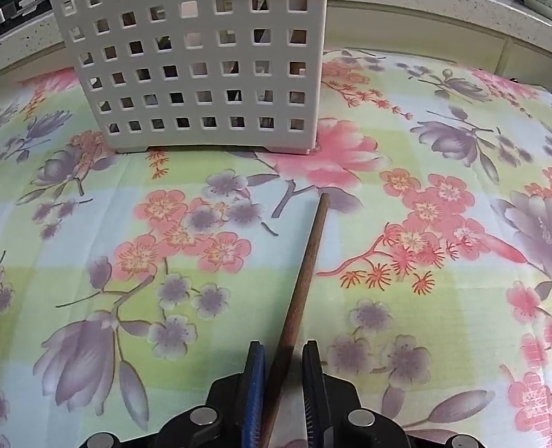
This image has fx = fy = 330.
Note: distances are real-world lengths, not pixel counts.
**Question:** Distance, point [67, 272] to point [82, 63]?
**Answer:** 121 millimeters

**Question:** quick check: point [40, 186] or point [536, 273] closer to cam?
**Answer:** Point [536, 273]

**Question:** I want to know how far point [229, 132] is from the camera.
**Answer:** 194 millimeters

